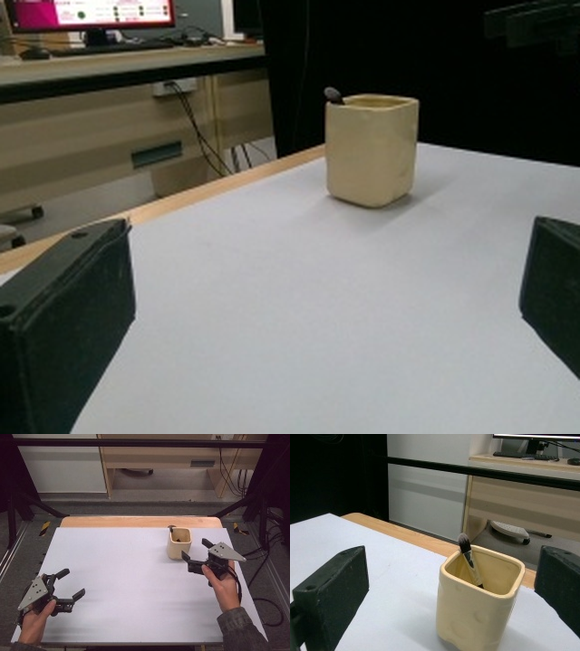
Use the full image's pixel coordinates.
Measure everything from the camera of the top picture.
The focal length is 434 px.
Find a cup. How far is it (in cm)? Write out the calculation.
Position in the image: (371, 149)
Edge pixels: (326, 148), (416, 148)
Size in the image = 416 − 326 = 90 px
Physical size ≈ 9.7 cm
Depth = focal length × physical size / size in the image = 434 × 9.7 / 90 = 46.8 cm
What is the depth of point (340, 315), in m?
0.31
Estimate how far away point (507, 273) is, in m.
0.34
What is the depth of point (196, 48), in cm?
142.8
